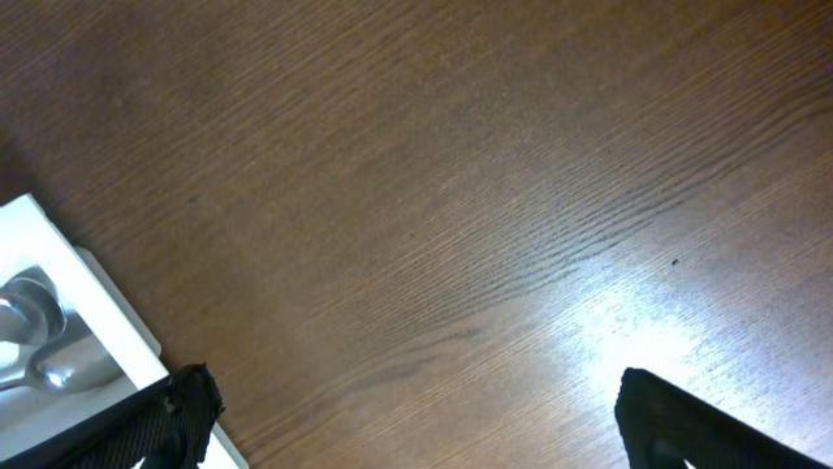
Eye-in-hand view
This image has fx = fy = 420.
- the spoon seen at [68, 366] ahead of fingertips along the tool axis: 12.0cm.
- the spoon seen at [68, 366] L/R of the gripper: Left.
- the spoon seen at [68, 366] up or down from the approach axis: Down.
